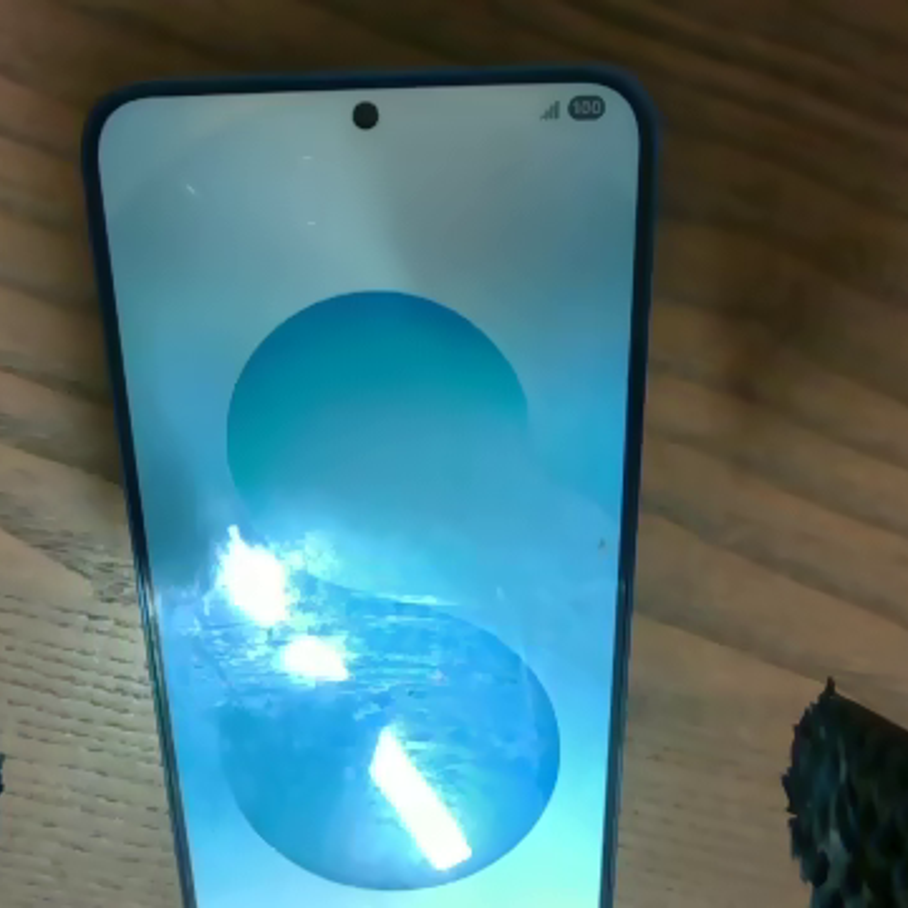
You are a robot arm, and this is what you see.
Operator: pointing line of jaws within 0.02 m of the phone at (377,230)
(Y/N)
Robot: N.
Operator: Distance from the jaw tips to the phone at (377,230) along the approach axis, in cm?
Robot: Roughly 4.0 cm.
